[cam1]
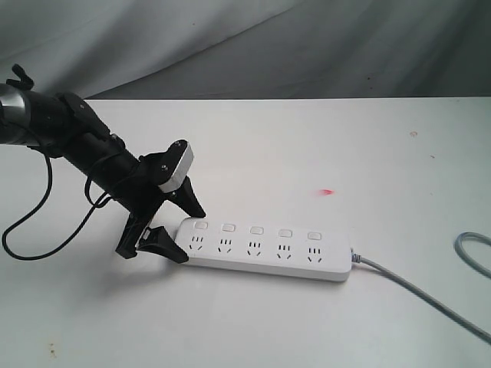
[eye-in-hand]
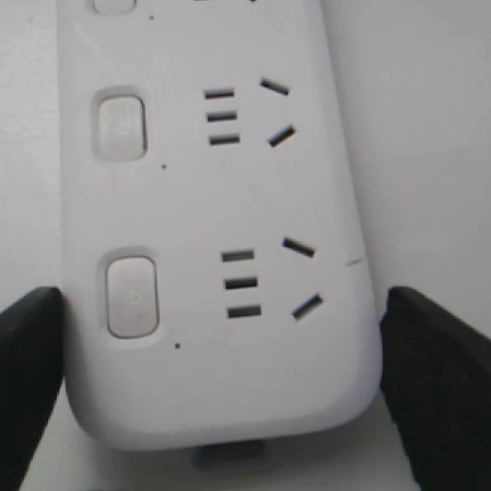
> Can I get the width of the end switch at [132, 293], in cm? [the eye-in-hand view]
1.1 centimetres.
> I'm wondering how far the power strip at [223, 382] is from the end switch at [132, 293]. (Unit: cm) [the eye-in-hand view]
2.6 centimetres.
